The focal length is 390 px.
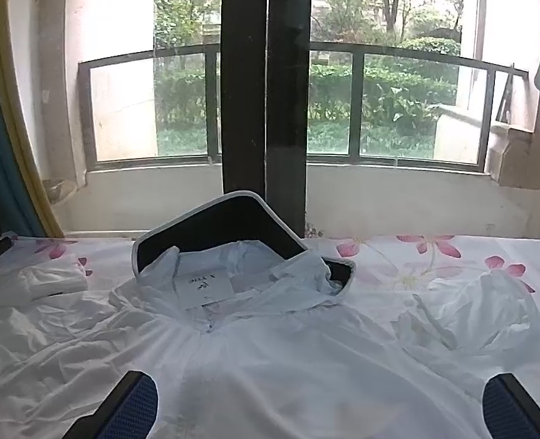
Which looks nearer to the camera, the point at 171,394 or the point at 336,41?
the point at 171,394

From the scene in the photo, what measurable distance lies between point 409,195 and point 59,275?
1.75 metres

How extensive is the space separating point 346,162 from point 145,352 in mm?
1731

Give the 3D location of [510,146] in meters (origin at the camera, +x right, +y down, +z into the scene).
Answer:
(1.204, -0.414, 1.682)

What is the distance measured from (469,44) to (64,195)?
2327mm

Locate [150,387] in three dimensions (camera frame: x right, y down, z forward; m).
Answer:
(-0.038, 0.049, 0.106)

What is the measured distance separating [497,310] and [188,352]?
0.30 metres

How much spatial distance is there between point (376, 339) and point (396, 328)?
29 millimetres

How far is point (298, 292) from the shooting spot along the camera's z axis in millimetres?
398

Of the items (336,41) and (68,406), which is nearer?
(68,406)

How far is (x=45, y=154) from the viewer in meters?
1.85

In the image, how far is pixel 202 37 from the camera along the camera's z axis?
1.81 m

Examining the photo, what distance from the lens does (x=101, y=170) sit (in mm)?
2019

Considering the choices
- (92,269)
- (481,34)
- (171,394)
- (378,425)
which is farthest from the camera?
(481,34)

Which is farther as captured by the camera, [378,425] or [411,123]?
[411,123]

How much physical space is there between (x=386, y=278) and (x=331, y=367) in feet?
0.57

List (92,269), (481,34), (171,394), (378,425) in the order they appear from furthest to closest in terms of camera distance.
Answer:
(481,34), (92,269), (171,394), (378,425)

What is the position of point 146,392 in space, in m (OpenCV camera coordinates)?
(-0.038, 0.050, 0.103)

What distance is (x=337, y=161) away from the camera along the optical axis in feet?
6.47

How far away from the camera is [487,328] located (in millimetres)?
316

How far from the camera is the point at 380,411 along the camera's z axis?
25.3cm

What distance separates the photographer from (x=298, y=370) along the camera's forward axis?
30.2cm

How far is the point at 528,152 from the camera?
1.67 metres
